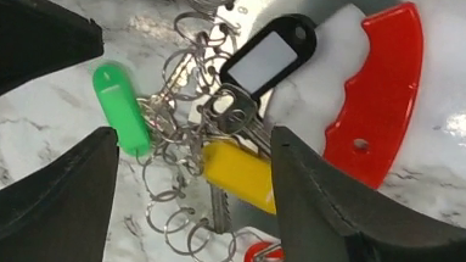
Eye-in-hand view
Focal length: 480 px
Input: Would sliding the black key tag located at column 268, row 57 leftward in the image start closing the horizontal gap to the green-headed key located at column 119, row 106?
(a) yes
(b) no
Output: (a)
Input: Does the green-headed key located at column 119, row 106 fall inside the right half of the frame?
(a) yes
(b) no
Output: (b)
